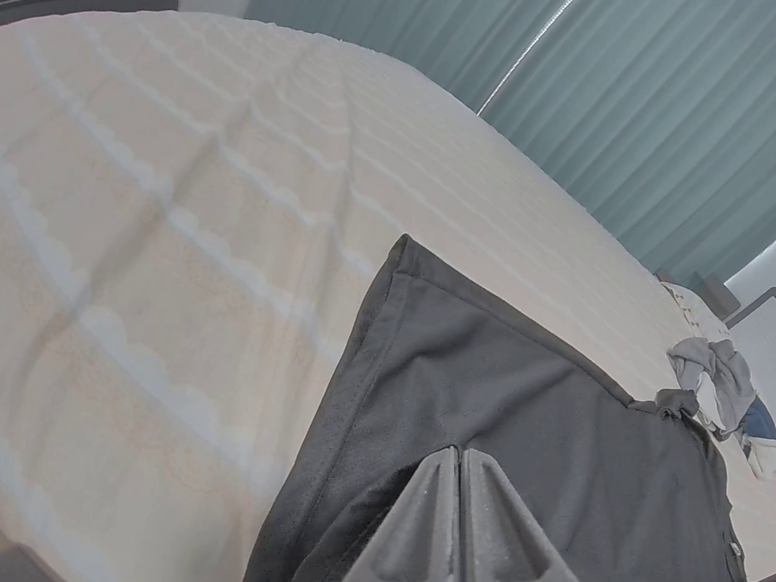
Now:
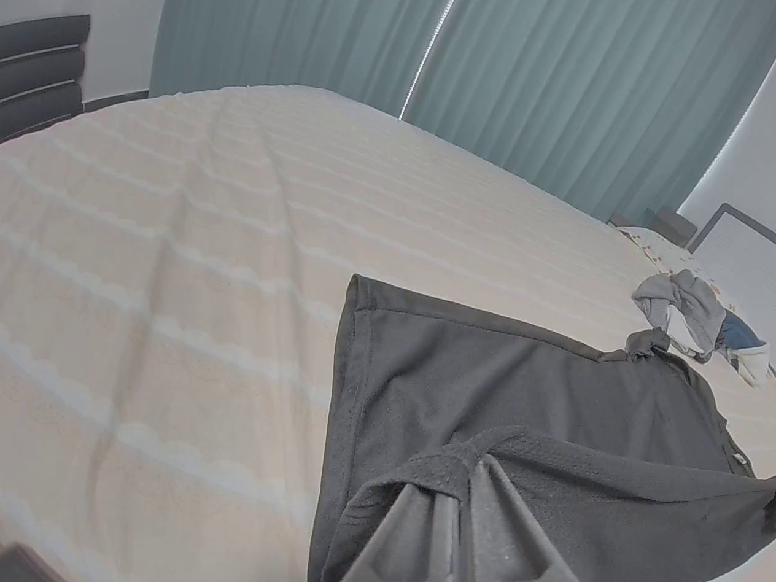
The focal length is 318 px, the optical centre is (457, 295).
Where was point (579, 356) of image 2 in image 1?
[611, 395]
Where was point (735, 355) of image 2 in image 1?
[750, 443]
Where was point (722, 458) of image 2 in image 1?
[720, 545]
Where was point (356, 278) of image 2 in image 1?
[405, 239]
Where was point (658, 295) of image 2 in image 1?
[694, 359]
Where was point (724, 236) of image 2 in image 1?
[765, 319]
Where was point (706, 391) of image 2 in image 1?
[721, 470]
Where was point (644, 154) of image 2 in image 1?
[707, 216]
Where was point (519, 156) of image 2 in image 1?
[585, 185]
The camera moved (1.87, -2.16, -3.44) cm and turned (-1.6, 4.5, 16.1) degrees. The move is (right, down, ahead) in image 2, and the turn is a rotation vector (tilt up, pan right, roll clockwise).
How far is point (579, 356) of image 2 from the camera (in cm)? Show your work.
Match in image 1: (611, 395)
Lens distortion: too large to triangulate
Depth ≈ 38.1 cm
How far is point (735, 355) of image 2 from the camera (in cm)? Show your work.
Match in image 1: (750, 443)
Lens distortion: too large to triangulate
Depth ≈ 72.1 cm
